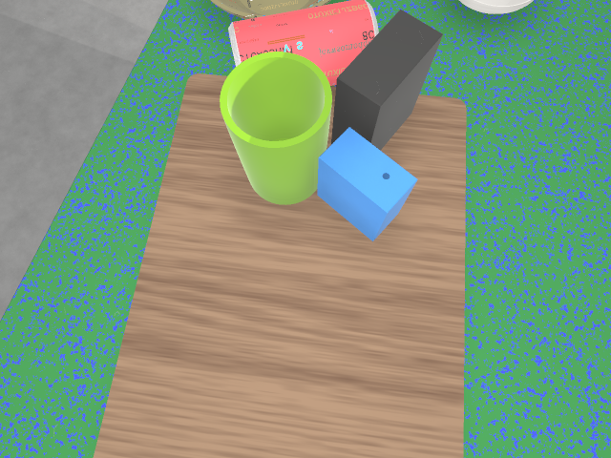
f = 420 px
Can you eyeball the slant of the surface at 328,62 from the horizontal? 62°.
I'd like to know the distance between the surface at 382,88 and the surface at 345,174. 0.06m.
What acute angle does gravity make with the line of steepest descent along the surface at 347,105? 0°.
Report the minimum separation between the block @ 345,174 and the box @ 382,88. 0.01m.
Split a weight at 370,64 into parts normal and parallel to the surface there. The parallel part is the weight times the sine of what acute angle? 0°.
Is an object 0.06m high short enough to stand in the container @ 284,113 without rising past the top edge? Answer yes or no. Yes.
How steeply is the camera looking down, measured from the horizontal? 72°.
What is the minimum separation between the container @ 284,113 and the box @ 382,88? 0.01m.
